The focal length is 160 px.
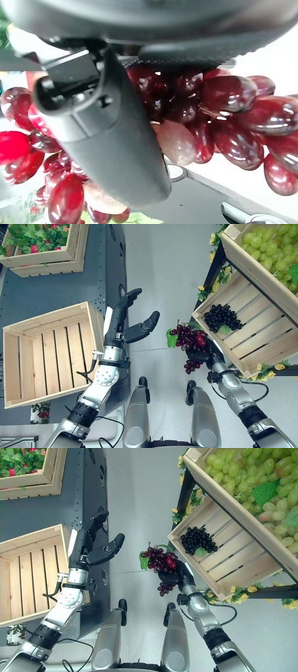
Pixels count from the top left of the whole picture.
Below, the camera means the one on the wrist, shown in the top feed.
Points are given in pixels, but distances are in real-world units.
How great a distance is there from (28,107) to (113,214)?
8.8cm

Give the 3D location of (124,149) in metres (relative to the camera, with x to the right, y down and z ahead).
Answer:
(-0.009, 0.013, 0.056)

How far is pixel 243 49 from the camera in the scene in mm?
54

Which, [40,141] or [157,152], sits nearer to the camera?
[157,152]

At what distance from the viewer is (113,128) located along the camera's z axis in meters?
0.05

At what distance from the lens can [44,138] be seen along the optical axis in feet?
0.33

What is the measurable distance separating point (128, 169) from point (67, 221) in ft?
0.17

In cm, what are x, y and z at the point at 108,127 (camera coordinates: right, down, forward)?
(-1.3, 0.5, 5.1)

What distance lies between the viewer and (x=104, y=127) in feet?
0.17

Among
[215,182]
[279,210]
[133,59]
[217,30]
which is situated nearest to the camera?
[217,30]

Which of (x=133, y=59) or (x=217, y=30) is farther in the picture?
(x=133, y=59)

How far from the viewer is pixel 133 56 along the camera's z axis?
6.3cm

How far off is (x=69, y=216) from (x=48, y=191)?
0.03 meters

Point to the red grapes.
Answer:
(231,122)

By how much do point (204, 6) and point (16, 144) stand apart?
11.5 centimetres

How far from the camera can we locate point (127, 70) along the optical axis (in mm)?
95

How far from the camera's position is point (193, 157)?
8.6 cm

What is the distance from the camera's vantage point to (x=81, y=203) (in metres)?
0.09
